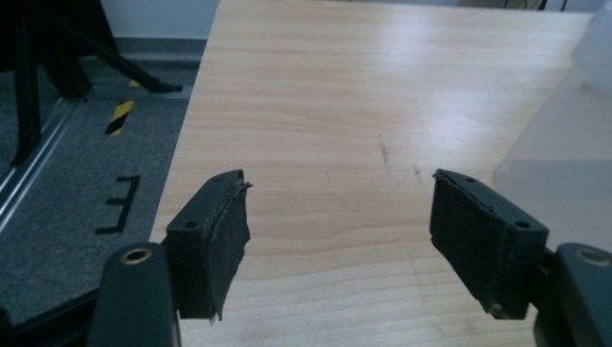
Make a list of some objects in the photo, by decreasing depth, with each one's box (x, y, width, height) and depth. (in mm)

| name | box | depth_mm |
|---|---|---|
| black metal stand | [12, 0, 170, 166] | 970 |
| translucent plastic container | [495, 1, 117, 249] | 166 |

